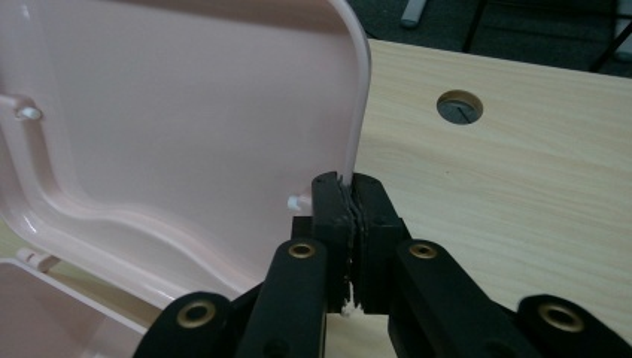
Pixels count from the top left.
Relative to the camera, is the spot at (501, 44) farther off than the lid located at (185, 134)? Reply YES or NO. YES
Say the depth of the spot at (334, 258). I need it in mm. 82 mm
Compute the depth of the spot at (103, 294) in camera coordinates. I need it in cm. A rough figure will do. 31 cm
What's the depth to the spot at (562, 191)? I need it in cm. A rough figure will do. 30 cm
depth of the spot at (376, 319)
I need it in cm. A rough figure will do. 27 cm
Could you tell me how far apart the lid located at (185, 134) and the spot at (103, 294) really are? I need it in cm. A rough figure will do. 23 cm
